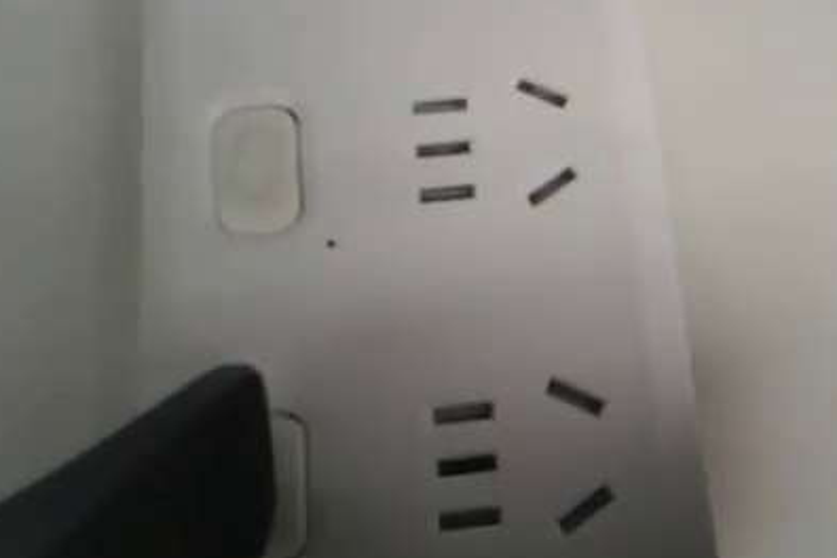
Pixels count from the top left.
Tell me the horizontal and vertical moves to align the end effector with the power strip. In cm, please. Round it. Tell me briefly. Move the gripper 2 centimetres to the left and 3 centimetres up.
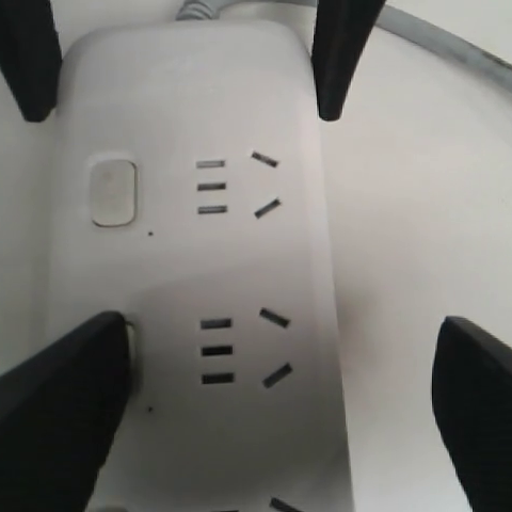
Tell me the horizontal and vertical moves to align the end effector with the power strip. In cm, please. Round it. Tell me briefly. Move the gripper 2 centimetres to the left and 3 centimetres up.
